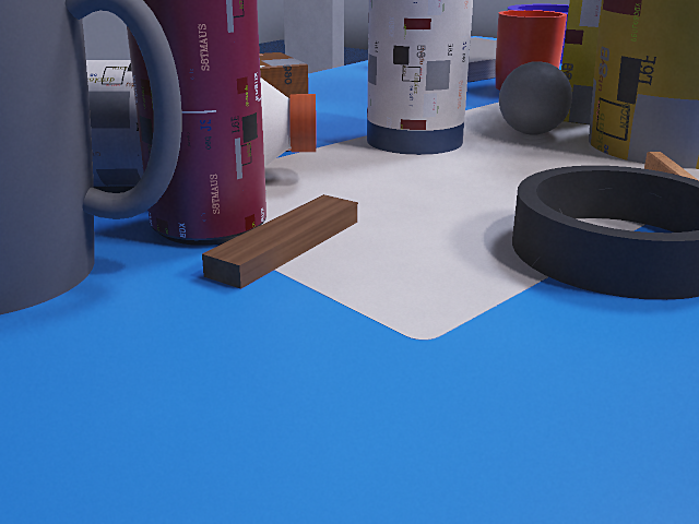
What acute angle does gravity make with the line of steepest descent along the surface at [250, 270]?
Roughly 0°
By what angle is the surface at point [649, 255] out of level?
Roughly 90°
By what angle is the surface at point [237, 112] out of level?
Roughly 90°
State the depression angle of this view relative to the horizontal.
Roughly 25°
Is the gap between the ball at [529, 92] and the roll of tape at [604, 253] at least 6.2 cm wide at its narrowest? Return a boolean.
True
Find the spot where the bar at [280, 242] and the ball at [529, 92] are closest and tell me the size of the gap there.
Roughly 17.8 cm
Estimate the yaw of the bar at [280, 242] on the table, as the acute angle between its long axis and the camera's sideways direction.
Roughly 57°
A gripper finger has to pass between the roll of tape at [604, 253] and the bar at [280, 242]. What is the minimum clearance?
Roughly 7.2 cm
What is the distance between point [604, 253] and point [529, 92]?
Roughly 21.5 cm
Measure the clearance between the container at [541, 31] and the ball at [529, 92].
Roughly 10.1 cm
